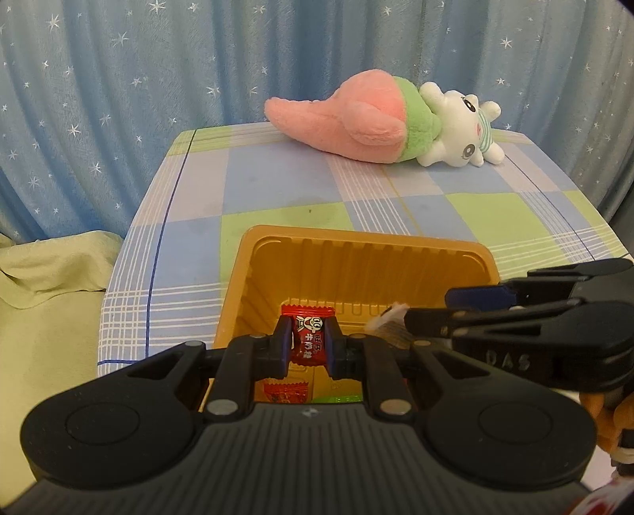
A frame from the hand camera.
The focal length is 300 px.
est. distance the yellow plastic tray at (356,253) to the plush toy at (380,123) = 7 inches
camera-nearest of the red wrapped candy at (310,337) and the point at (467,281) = the red wrapped candy at (310,337)
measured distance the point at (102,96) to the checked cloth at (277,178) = 18 inches
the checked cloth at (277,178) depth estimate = 15 inches
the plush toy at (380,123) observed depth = 13 inches
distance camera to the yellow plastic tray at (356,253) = 9 inches
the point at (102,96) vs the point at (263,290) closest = the point at (263,290)
